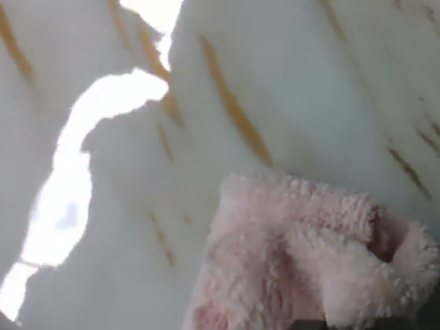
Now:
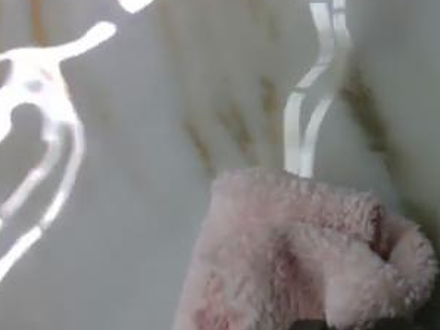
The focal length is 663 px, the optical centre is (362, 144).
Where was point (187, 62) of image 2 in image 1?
[379, 88]
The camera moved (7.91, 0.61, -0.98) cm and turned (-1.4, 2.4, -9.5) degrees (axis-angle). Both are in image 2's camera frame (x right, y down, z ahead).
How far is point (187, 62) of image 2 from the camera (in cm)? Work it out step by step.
Same point in image 1: (379, 88)
Lens distortion: small
With the camera's turn undone = (379, 88) rotated by (1.4, -2.4, 9.5) degrees = (362, 73)
Shift in x = 362 - 187 = 175 px
Pixels from centre = 362 - 362 = 0 px
Depth = (focal length * move right - pixels from centre * move ahead) / shift = (663 * 7.91 - 0 * (-0.98)) / 175 = (5244.33 - 0) / 175 = 5244.33 / 175 = 30.0 cm
